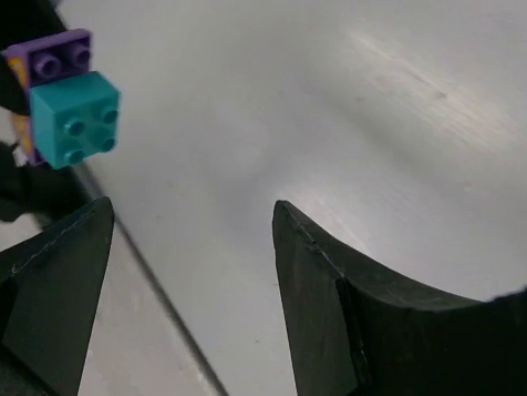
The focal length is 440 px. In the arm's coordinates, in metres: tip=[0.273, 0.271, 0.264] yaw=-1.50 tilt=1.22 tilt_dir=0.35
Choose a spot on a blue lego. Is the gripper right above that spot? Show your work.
Blue lego: pixel (73, 110)
Going straight down, the gripper lands at: (394, 239)
Error right in the image ≈ -0.048 m
Error up in the image ≈ 0.041 m
Image right, in the arm's axes = (cos(yaw), sin(yaw)) = (cos(-1.50), sin(-1.50)) = (0.071, -0.997)
Image up, in the arm's axes = (-sin(yaw), cos(yaw)) = (0.997, 0.071)
Move = error right × image right + error up × image up = -0.048 × (0.071, -0.997) + 0.041 × (0.997, 0.071) = (0.037, 0.051) m
Target = tip + move = (0.273, 0.271) + (0.037, 0.051) = (0.310, 0.322) m
Distance to move = √(0.037² + 0.051²) = 0.063 m
Lined up (within 0.02 m)? 0.063 ≥ 0.02, so no
